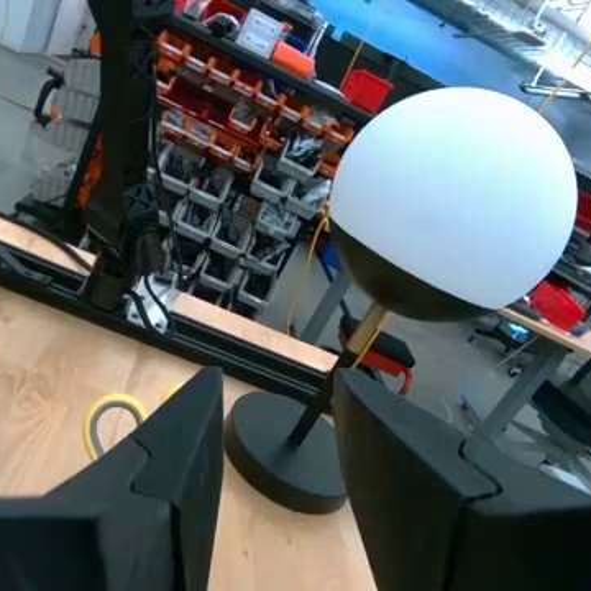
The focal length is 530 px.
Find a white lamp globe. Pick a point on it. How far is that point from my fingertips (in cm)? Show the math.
Where the fingertips would meet: at (275, 389), depth ≈ 10.9 cm
White lamp globe: at (453, 191), depth ≈ 39.7 cm
Ahead = object depth − fingertip depth = 39.7 − 10.9 = 28.8 cm
Right of the fingertips ≈ 16.3 cm
Down from the fingertips ≈ -10.0 cm
Total distance = √(ahead² + right² + down²) = √(28.8² + 16.3² + (-10.0)²) = 34.6 cm
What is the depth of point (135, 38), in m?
0.46
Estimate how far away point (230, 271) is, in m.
2.31
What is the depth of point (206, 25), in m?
2.01
